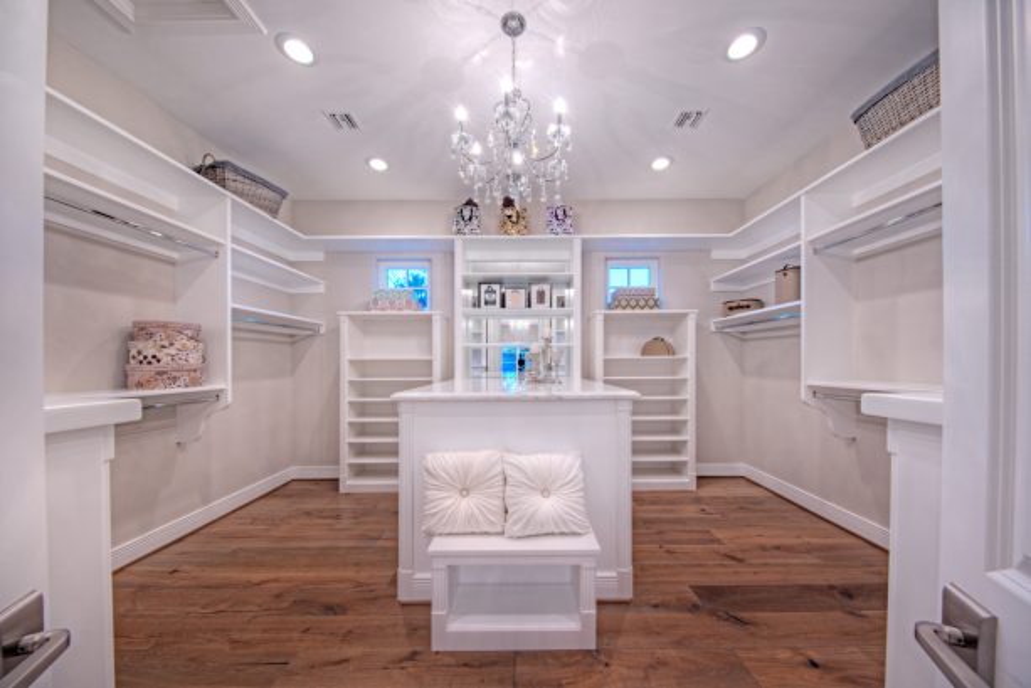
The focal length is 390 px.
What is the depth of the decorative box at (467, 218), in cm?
368.4
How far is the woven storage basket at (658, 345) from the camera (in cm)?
386.3
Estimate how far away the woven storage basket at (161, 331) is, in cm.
213.9
